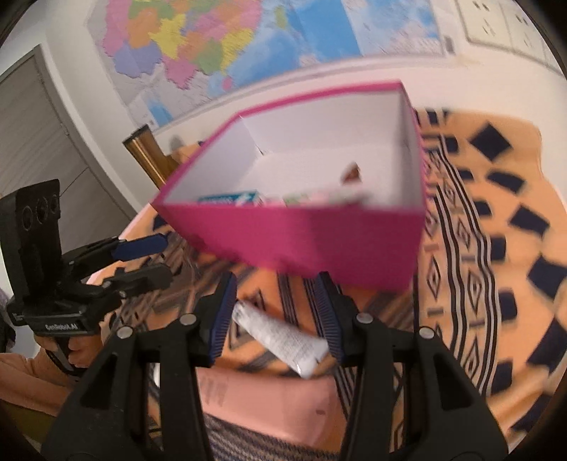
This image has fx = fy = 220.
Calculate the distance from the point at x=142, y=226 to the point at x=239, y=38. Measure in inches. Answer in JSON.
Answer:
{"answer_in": 18.2}
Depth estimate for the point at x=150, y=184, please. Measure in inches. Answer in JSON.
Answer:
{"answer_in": 38.8}
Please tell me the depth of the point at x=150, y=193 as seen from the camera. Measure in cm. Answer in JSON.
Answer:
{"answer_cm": 108.2}
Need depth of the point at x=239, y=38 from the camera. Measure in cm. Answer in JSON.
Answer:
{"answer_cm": 28.7}
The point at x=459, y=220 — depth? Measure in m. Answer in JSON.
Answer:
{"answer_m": 0.173}
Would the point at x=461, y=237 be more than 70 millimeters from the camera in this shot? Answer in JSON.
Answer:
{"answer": true}
